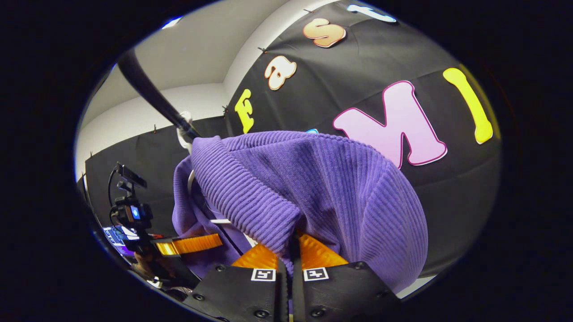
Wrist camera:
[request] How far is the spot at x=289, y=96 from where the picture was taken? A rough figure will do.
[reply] About 613 mm
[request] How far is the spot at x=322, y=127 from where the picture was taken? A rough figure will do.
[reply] About 532 mm
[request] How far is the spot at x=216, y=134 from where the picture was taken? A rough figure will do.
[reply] About 1202 mm
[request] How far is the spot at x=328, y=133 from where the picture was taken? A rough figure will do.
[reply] About 518 mm
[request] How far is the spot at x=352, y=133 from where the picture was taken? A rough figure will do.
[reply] About 443 mm
